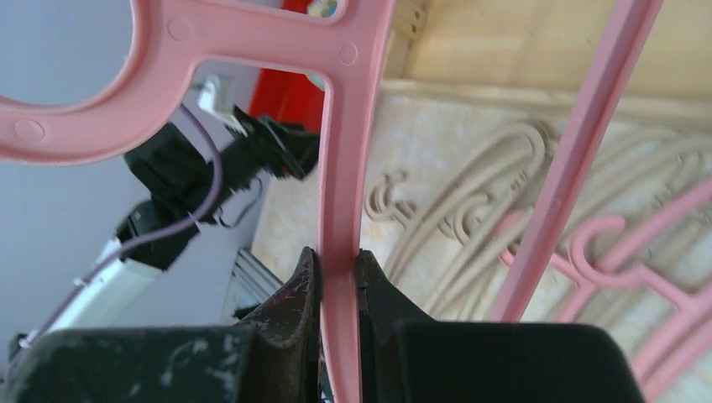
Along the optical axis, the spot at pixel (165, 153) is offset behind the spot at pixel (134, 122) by 30.6 cm.
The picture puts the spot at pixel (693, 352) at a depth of 35.3 cm.
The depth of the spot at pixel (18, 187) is 62.4 cm.
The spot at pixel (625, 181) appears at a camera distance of 40.3 cm.
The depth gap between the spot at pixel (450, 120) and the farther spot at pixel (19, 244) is 8.8 cm.
